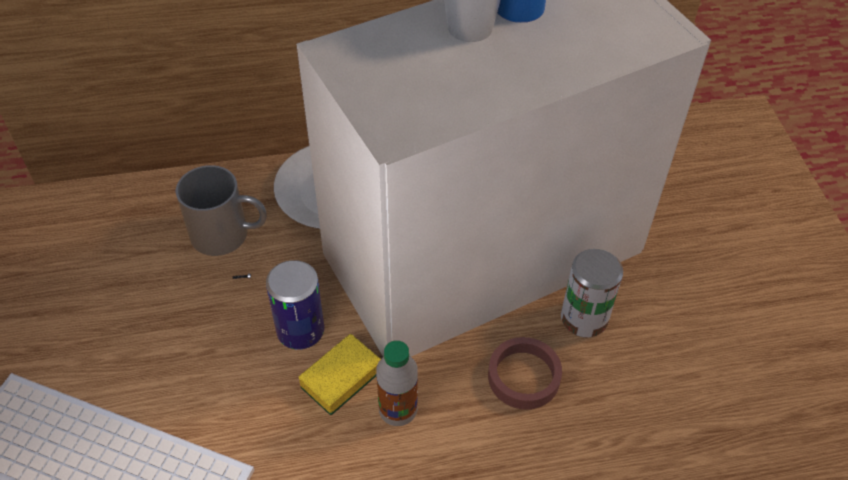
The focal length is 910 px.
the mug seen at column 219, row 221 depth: 4 feet.
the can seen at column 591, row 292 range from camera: 4 feet.
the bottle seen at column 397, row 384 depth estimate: 4 feet.
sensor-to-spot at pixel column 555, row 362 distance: 4 feet.
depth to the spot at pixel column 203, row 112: 6 feet.
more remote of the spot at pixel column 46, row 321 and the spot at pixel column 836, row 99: The spot at pixel column 836, row 99.
